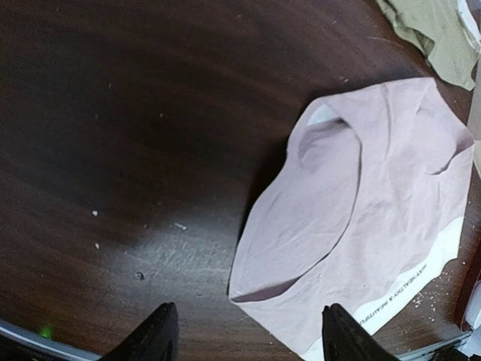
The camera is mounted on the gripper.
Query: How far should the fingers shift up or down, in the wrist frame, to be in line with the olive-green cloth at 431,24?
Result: 7.1 inches up
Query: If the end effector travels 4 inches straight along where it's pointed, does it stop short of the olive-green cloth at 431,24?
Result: Yes
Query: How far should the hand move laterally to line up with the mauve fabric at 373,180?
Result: 4.3 inches to the right
